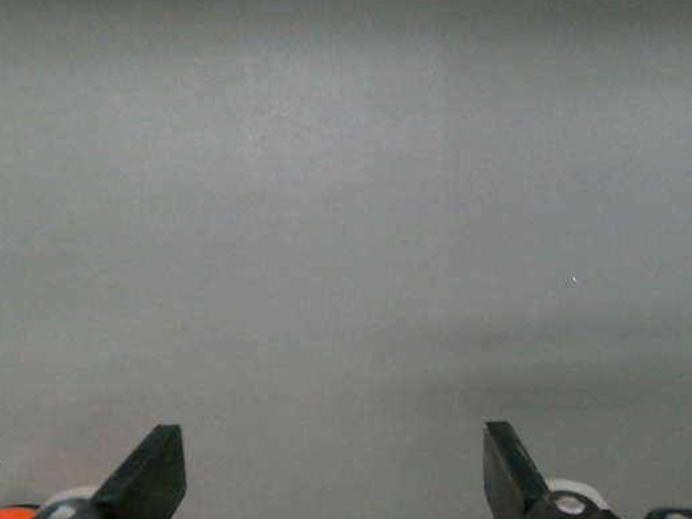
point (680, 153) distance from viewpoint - 53 cm.
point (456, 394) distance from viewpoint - 58 cm.
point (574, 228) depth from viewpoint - 55 cm.
